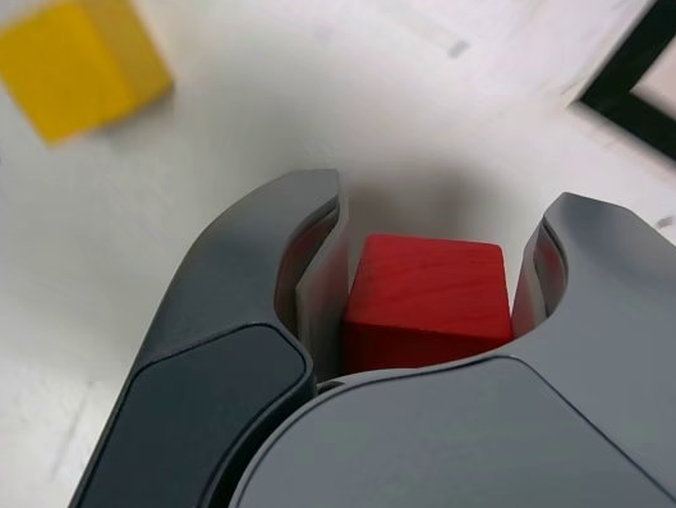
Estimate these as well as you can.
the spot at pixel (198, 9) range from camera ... 7 inches
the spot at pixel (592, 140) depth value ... 8 inches
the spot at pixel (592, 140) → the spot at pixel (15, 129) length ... 9 inches
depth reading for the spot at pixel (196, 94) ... 8 inches
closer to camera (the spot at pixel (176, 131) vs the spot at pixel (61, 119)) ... The spot at pixel (61, 119)
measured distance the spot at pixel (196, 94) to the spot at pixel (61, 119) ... 2 inches
